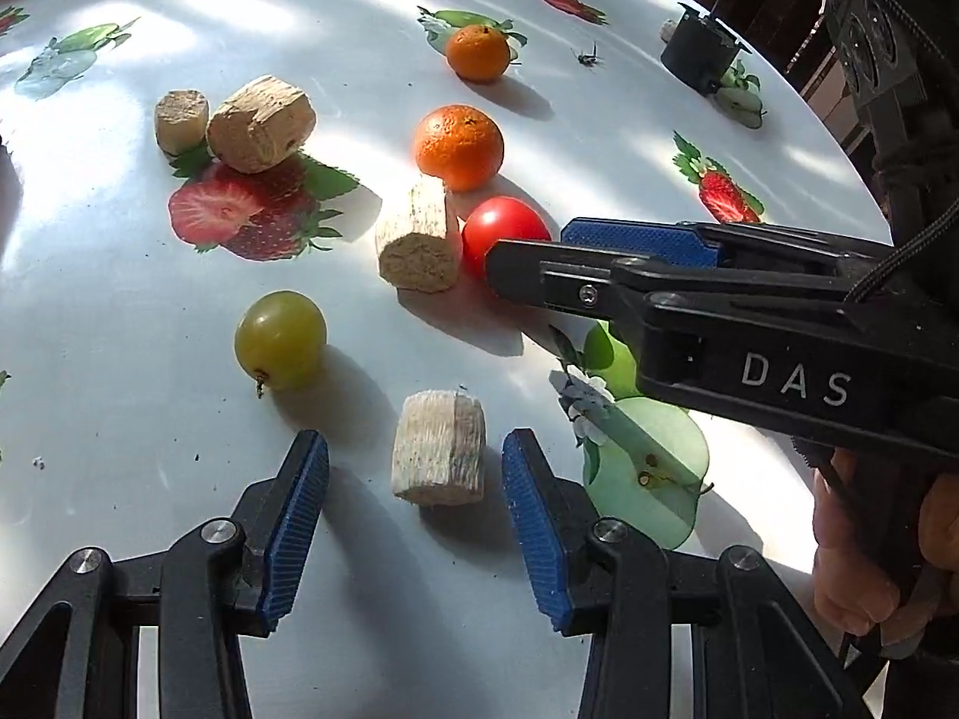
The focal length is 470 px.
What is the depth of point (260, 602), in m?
0.064
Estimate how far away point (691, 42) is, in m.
0.292
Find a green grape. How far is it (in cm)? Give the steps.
Position in the image: (279, 338)
Edge pixels: (273, 292), (287, 390)
Apparent size = sqrt((287 - 273)^2 + (390 - 292)^2) = 99 px
Physical size ≈ 2.7 cm
Depth = focal length * physical size / apparent size = 470 * 2.7 / 99 = 12.8 cm
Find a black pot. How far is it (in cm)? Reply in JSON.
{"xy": [701, 46], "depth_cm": 28.8}
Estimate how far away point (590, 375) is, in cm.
15.9
